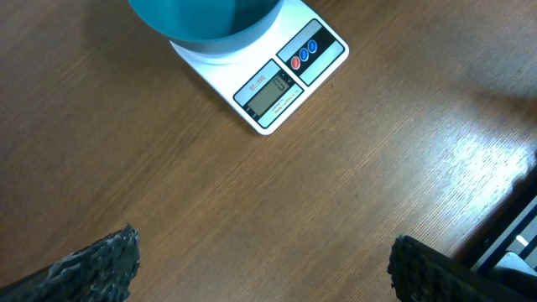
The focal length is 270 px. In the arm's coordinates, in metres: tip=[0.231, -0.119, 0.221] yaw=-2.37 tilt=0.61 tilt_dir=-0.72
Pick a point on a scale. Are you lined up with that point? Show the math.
Scale: at (265, 76)
Spot straight below the gripper: (279, 209)
Offset right in the image ~ -0.016 m
Offset up in the image ~ 0.155 m
Image right, in the arm's axes = (cos(yaw), sin(yaw)) = (cos(-2.37), sin(-2.37)) = (-0.717, -0.697)
Image up, in the arm's axes = (-sin(yaw), cos(yaw)) = (0.697, -0.717)
Move = offset right * image right + offset up * image up = -0.016 * (-0.717, -0.697) + 0.155 * (0.697, -0.717) = (0.120, -0.100) m
New position = tip + move = (0.231, -0.119) + (0.120, -0.100) = (0.351, -0.219) m
Length of the move = sqrt(0.120**2 + (-0.100)**2) = 0.156 m
Lined up (within 0.02 m)? 0.156 >= 0.02, so no
